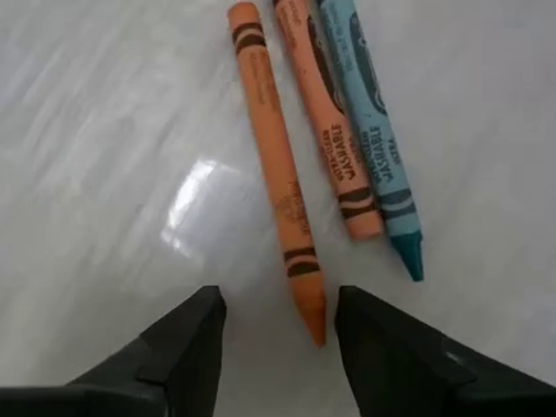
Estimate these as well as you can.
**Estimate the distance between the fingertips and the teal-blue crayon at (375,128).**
Around 5.1 cm

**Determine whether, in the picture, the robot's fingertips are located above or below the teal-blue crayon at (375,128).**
Below

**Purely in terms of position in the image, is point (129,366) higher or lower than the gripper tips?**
Lower

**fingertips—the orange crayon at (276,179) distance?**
Around 3.3 cm

